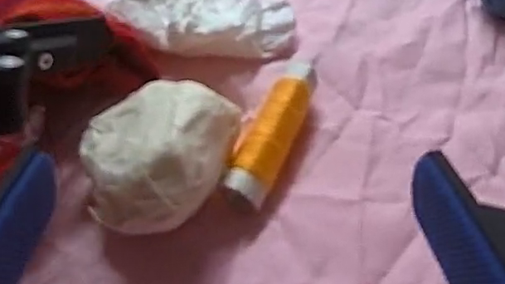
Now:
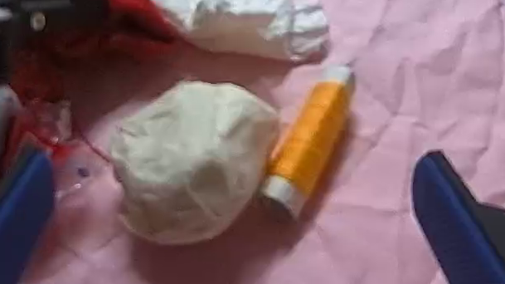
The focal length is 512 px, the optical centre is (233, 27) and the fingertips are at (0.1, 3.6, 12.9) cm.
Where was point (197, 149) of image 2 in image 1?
[155, 142]
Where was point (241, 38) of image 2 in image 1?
[211, 39]
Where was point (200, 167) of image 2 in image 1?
[158, 158]
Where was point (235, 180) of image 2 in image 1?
[192, 171]
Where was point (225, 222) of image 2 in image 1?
[186, 211]
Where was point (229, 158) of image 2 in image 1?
[186, 149]
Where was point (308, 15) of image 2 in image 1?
[274, 13]
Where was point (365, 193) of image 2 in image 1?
[325, 184]
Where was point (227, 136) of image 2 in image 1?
[185, 129]
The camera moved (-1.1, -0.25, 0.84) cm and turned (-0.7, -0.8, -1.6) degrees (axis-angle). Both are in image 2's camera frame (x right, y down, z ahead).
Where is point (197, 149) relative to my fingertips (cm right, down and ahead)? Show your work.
In image 1: (155, 142)
Lens distortion: small
With the camera's turn undone = (155, 142) rotated by (0.7, 0.8, 1.6) degrees = (159, 133)
Shift in x = 159 - 197 = -38 px
Pixels from centre = 159 - 233 = -74 px
Depth = (focal length × move right - pixels from centre × move ahead) / shift = (512 × (-1.1) - (-74) × 0.84) / (-38) = (-563.2 - (-62.16)) / (-38) = -501.04 / (-38) = 13.2 cm
Right of the camera = (x - centre x) × depth / focal length = (197 - 233) × 13.2 / 512 = -0.9 cm
Down from the camera = (y - centre y) × depth / focal length = (149 - 27) × 13.2 / 512 = 3.1 cm
Offset = (right, down, depth) - fingertips = (-0.9, 3.1, 13.2) - (0.1, 3.6, 12.9) = (-1.0, -0.5, 0.3) cm
Would closing now pinch that exact spot? yes
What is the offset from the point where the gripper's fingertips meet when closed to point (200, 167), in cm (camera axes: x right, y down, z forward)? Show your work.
In image 1: (158, 158)
Lens distortion: small
With the camera's turn undone = (158, 158) rotated by (0.7, 0.8, 1.6) degrees = (162, 149)
Shift in x = 162 - 200 = -38 px
Pixels from centre = 162 - 233 = -71 px
Depth = (focal length × move right - pixels from centre × move ahead) / shift = (512 × (-1.1) - (-71) × 0.84) / (-38) = (-563.2 - (-59.64)) / (-38) = -503.56 / (-38) = 13.3 cm
Right of the camera = (x - centre x) × depth / focal length = (200 - 233) × 13.3 / 512 = -0.9 cm
Down from the camera = (y - centre y) × depth / focal length = (167 - 27) × 13.3 / 512 = 3.6 cm
Offset = (right, down, depth) - fingertips = (-0.9, 3.6, 13.3) - (0.1, 3.6, 12.9) = (-1.0, 0.0, 0.4) cm
Would closing now pinch that exact spot? yes
